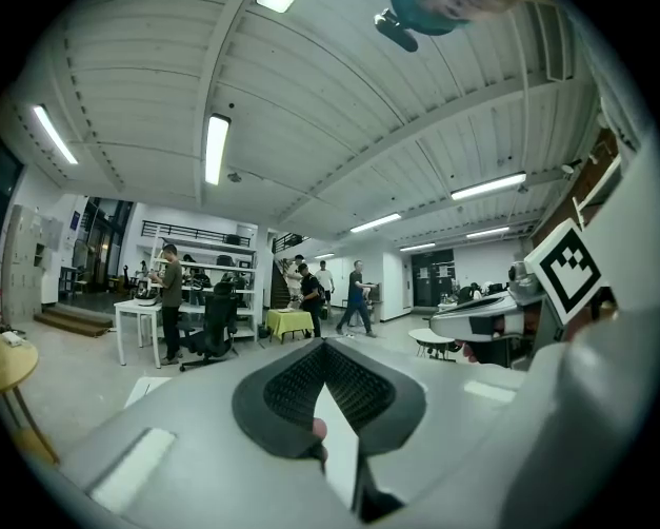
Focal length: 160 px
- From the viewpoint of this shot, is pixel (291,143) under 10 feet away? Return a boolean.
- true
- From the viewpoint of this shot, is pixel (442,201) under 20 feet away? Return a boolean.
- true
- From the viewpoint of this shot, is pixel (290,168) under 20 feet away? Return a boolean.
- true
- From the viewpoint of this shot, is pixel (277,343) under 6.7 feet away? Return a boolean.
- false
